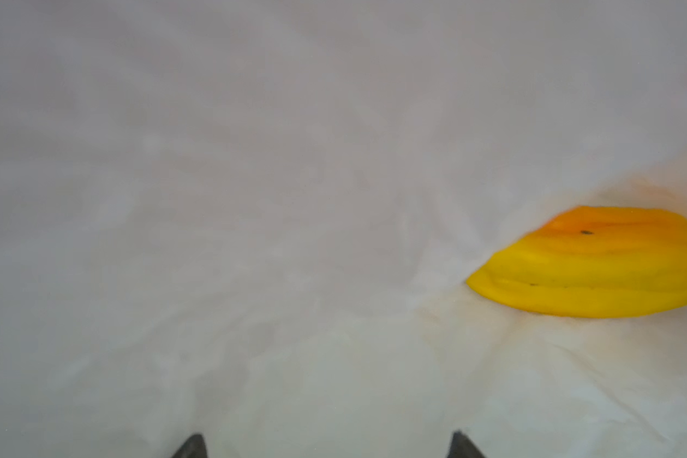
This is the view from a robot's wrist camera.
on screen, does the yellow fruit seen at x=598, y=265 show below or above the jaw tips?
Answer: above
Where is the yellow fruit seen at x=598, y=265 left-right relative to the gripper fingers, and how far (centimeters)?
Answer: right: 13.7
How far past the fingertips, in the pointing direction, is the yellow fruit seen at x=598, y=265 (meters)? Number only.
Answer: 0.094
